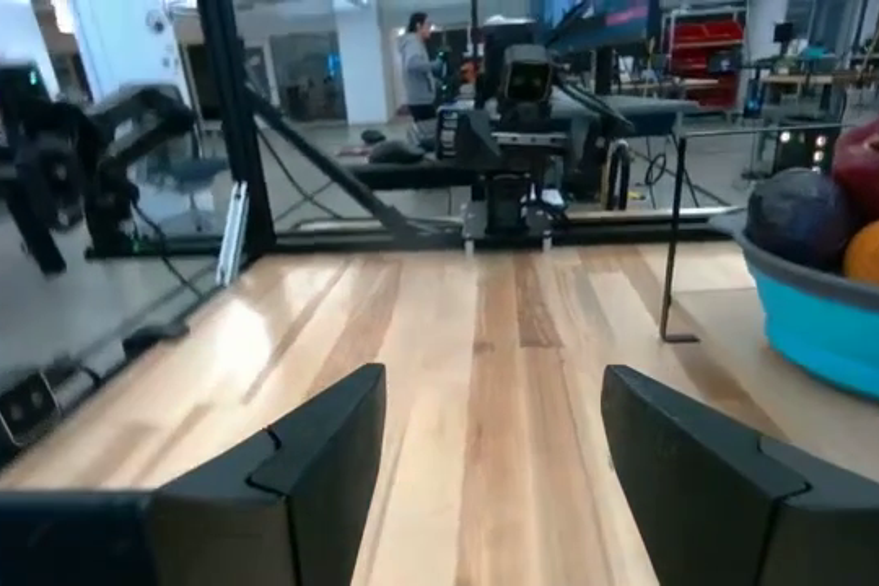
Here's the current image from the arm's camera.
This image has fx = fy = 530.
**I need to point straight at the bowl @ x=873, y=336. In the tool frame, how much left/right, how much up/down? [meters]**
right: 0.212 m; down: 0.060 m

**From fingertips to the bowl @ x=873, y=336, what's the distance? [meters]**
~0.268 m

